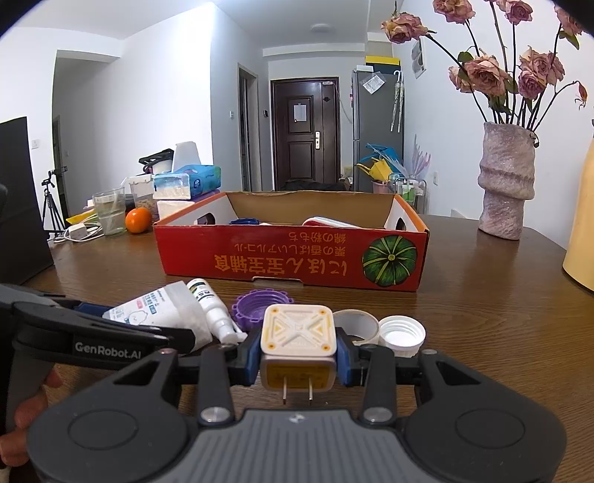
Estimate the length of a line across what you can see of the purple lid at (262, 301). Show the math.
Physical span ≈ 4.6 cm
Opposite edges: (235, 321), (279, 290)
Span in the image = √((279 − 235)² + (321 − 290)²) = 54 px
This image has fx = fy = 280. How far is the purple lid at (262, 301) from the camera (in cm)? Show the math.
Depth = focal length × physical span ÷ span in the image = 280 × 4.6 ÷ 54 = 23.9 cm
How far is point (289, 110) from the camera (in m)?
4.21
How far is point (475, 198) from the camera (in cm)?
110.0
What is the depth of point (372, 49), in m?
2.72
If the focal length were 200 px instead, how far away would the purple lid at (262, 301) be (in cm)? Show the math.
Depth = focal length × physical span ÷ span in the image = 200 × 4.6 ÷ 54 = 17.0 cm
